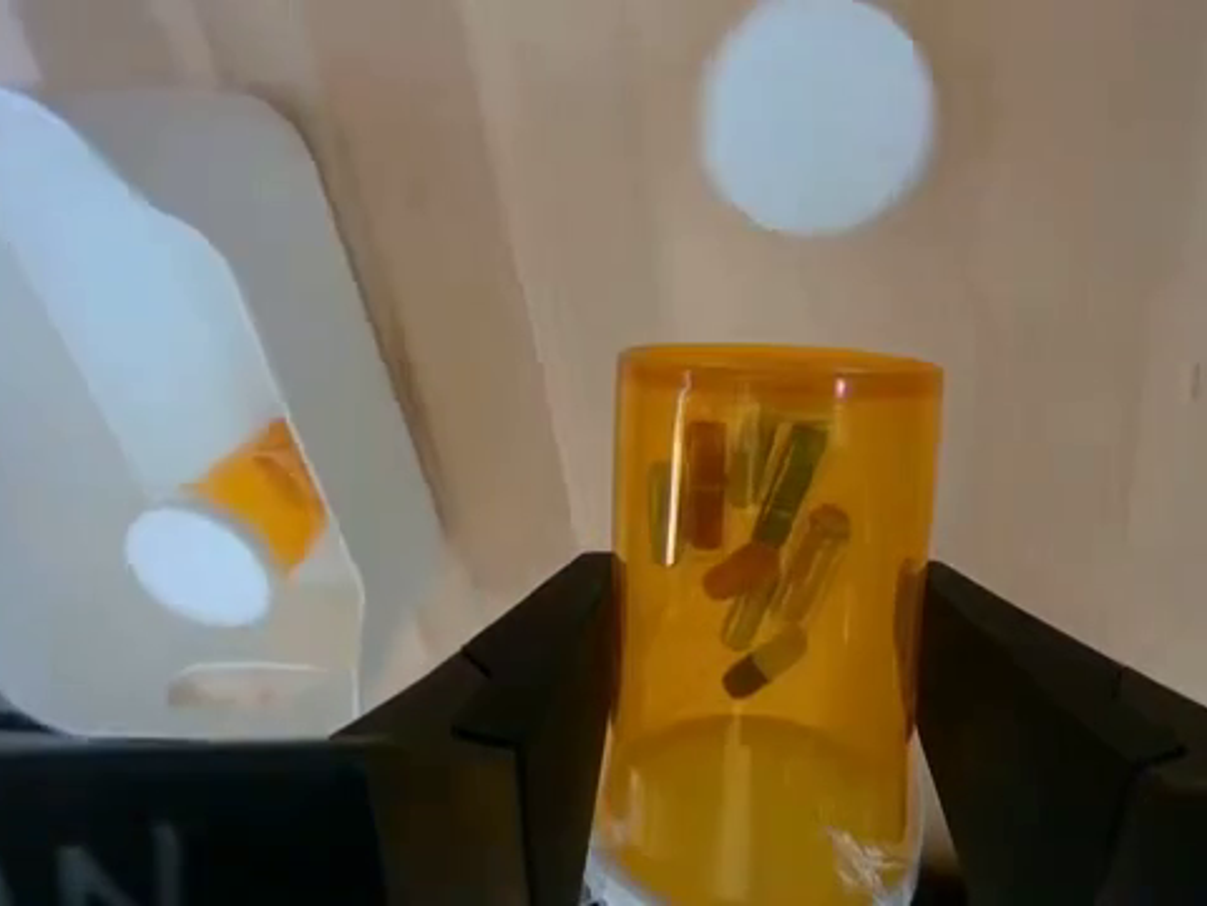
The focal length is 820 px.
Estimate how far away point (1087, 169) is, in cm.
21.1
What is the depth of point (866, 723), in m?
0.09
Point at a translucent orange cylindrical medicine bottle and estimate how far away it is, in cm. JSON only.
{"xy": [778, 439], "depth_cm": 8.8}
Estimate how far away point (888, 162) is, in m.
0.16
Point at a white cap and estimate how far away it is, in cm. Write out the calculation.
Location: (197, 557)
Endpoints: (128, 528), (270, 599)
Span in the image = sqrt((270 - 128)**2 + (599 - 528)**2) = 159 px
True span ~ 4.3 cm
Depth = focal length * true span / span in the image = 820 * 4.3 / 159 = 22.2 cm
